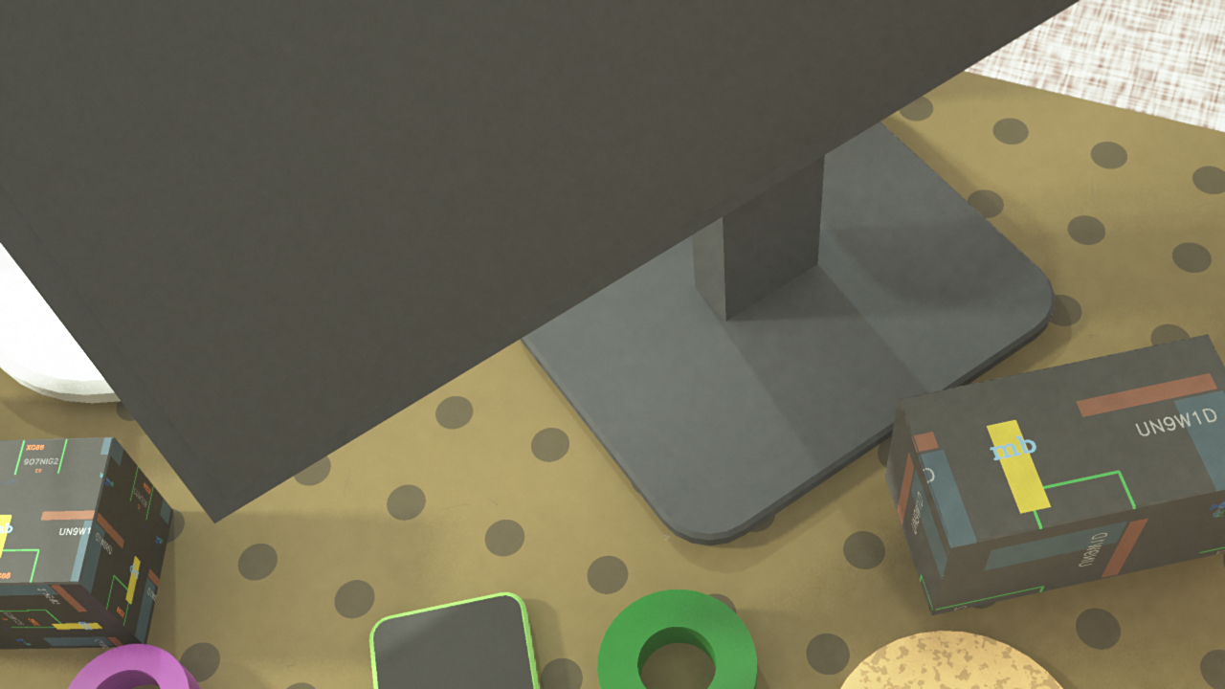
Does the monitor at pixel (495, 198) lie farther from the camera than pixel (156, 654)?
Answer:
No.
For pixel (1003, 164) and the box at pixel (1062, 474), how much farther from the camera is the first in centimeters? Leave out the unit.
Answer:
17.1
How far apart, point to point, are pixel (19, 614) and the monitor at pixel (495, 198) in centimeters? Leave out the unit.
Answer:
28.0
Estimate the real-world distance between pixel (1165, 9) and the box at pixel (1062, 474). Use centimeters. Leave out the unit.
Answer:
121.0
